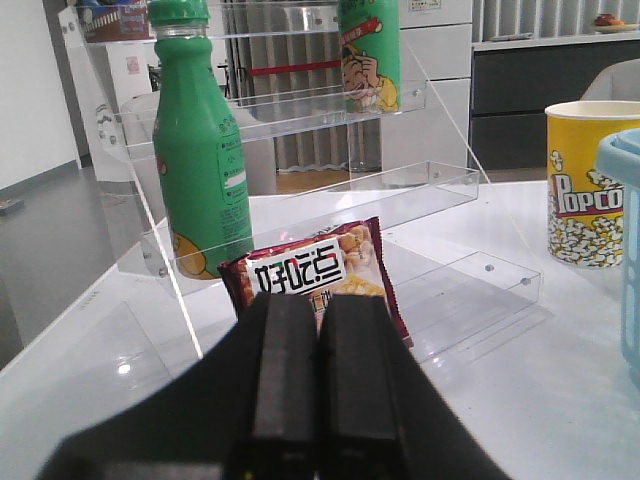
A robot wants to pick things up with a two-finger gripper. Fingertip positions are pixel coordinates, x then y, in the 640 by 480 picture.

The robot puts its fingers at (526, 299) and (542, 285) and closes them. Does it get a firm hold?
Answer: Yes

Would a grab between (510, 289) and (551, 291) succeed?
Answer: Yes

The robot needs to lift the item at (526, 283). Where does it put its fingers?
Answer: [[502, 283], [555, 298]]

